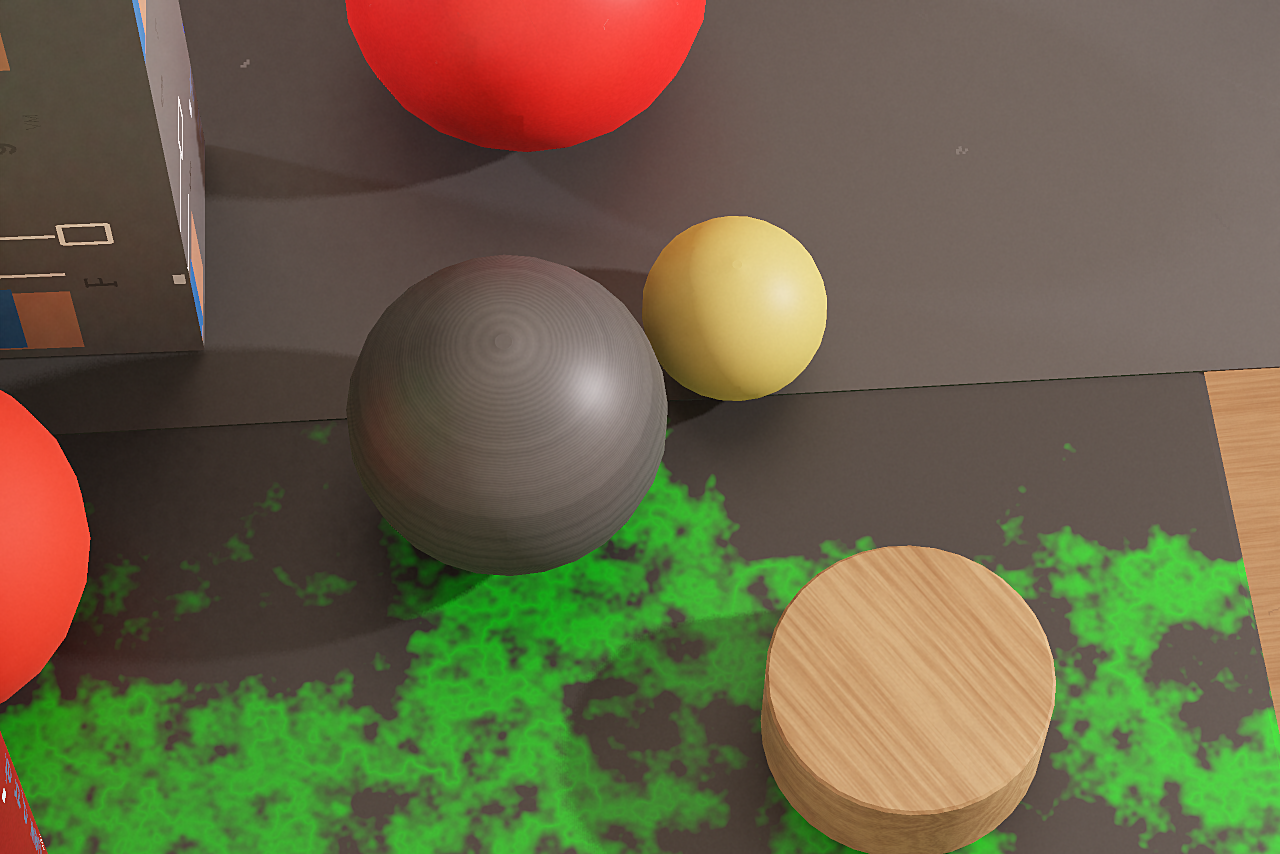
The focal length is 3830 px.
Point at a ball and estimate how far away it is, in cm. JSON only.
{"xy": [507, 415], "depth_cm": 76.3}
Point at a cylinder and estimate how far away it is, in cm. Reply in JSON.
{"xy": [906, 701], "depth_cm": 77.7}
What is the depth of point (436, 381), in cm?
76.7
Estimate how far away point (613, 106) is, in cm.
82.5
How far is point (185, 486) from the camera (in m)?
0.83
